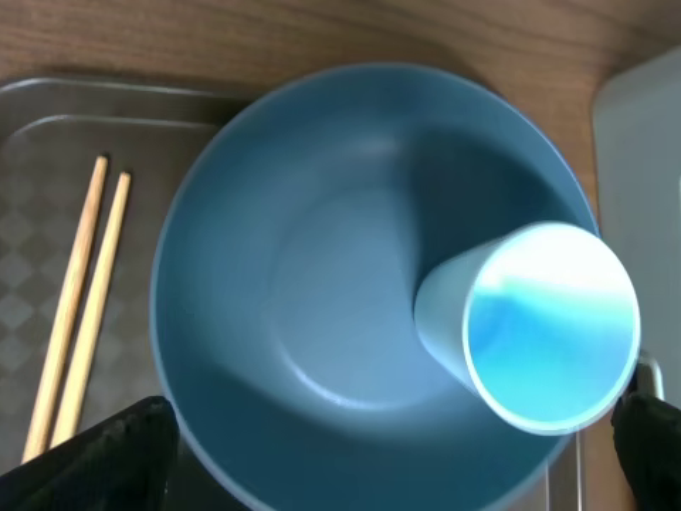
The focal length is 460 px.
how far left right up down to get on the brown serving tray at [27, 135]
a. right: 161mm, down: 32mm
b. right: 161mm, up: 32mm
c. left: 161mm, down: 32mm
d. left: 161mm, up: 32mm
d
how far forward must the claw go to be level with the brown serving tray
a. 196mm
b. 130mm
b
